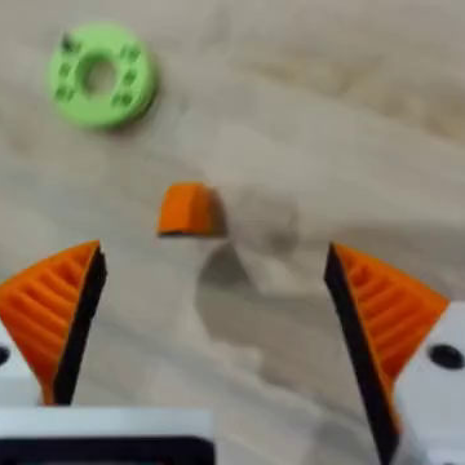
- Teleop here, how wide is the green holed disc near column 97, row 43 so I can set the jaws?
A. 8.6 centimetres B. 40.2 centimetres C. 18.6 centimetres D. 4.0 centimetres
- A
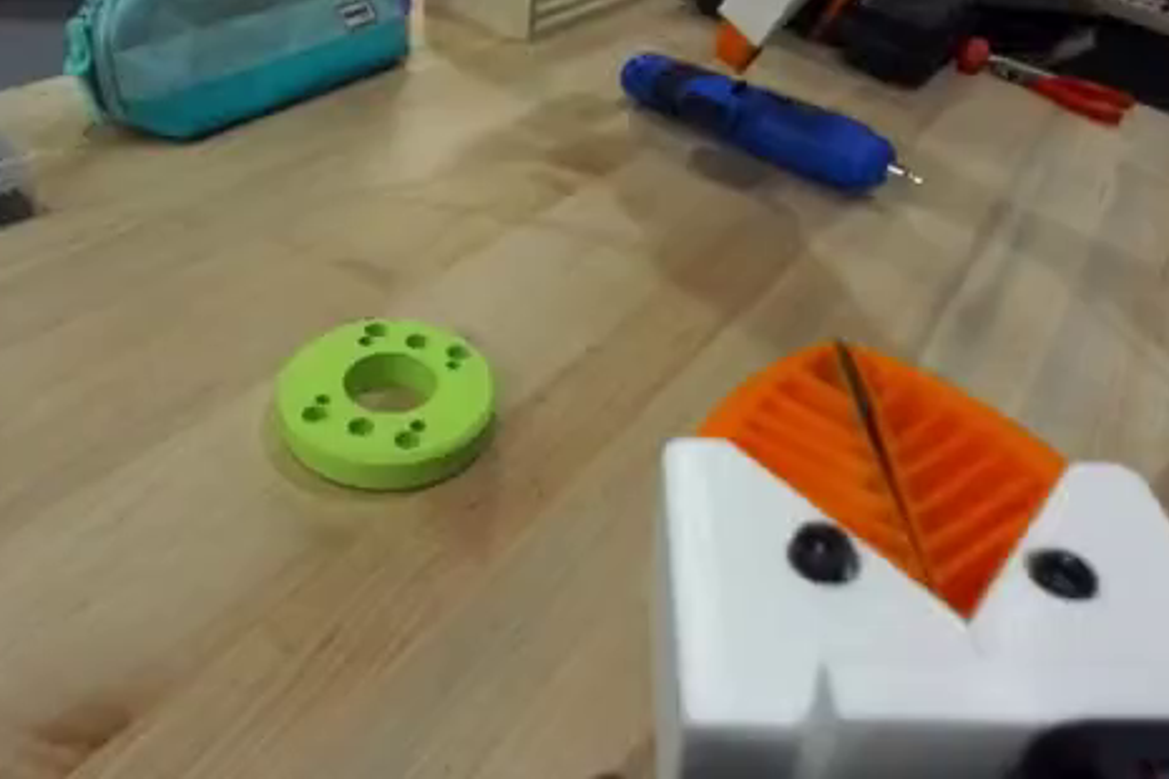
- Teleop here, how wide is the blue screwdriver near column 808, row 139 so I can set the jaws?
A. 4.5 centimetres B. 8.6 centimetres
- A
